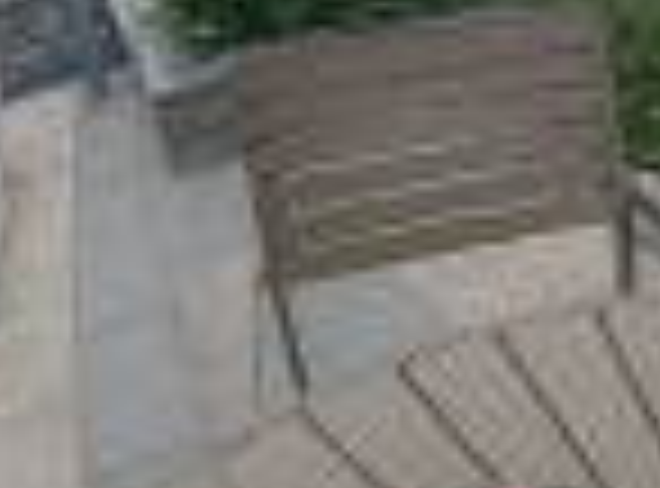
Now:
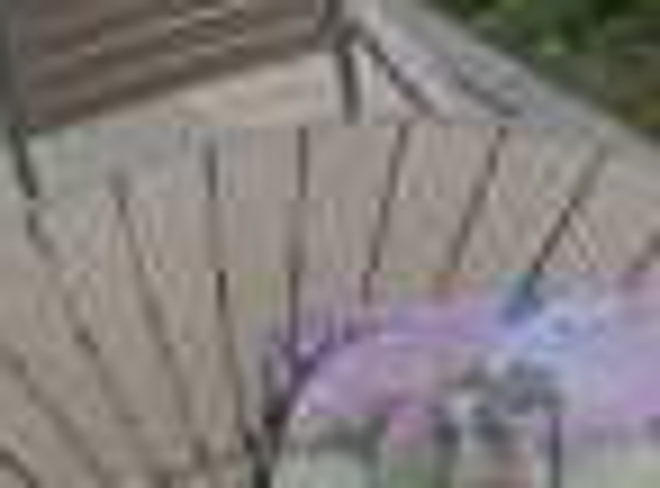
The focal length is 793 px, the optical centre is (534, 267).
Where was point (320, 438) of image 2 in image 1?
out of view
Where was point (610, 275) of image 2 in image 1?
out of view
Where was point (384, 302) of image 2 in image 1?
out of view
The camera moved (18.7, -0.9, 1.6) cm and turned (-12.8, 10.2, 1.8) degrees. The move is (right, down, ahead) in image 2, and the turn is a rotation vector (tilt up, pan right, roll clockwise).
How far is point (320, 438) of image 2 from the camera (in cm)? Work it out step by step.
Match in image 1: out of view, so can't triangulate
Depth by eye: about 37.8 cm
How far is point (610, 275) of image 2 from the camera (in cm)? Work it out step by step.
Match in image 1: out of view, so can't triangulate
Depth by eye: about 47.1 cm
